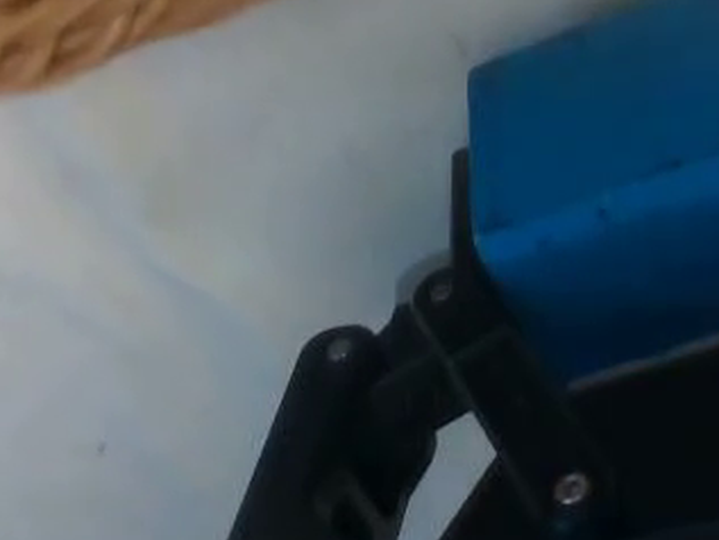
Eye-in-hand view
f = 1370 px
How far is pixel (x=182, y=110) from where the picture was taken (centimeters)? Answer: 30.2 cm
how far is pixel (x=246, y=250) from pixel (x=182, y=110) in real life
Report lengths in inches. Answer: 1.6 in
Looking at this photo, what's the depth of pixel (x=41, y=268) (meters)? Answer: 0.340 m
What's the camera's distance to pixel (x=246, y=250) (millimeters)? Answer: 328 mm
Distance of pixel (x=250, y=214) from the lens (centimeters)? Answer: 32.0 cm
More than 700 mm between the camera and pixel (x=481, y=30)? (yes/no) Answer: no
